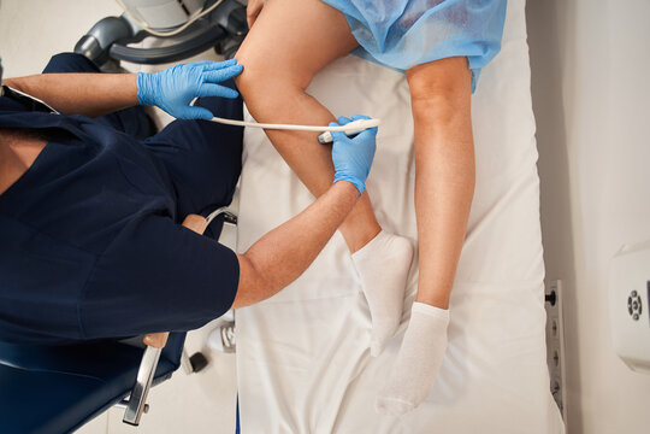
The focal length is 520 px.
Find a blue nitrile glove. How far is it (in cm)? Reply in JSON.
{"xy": [187, 87], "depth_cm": 95.6}
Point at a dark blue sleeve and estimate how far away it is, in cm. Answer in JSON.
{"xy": [158, 281], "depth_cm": 72.1}
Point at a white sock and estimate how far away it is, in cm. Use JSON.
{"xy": [384, 283], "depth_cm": 95.0}
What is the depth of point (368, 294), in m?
0.958
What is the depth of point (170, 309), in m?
0.736
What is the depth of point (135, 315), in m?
0.722
